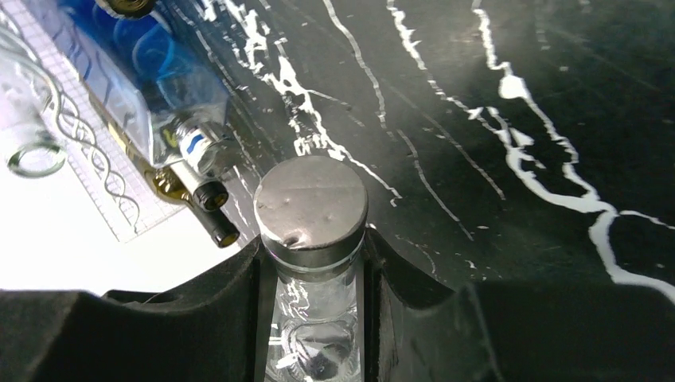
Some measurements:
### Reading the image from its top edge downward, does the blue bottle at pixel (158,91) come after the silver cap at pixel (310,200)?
No

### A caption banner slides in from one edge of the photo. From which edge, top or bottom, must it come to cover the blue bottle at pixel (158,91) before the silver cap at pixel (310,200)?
Top

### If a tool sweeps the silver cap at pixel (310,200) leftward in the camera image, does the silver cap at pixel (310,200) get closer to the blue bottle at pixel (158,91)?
Yes

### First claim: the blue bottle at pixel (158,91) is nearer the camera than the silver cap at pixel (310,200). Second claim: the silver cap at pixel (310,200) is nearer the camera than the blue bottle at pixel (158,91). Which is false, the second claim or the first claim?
The first claim

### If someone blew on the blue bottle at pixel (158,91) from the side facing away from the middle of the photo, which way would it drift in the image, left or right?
Right

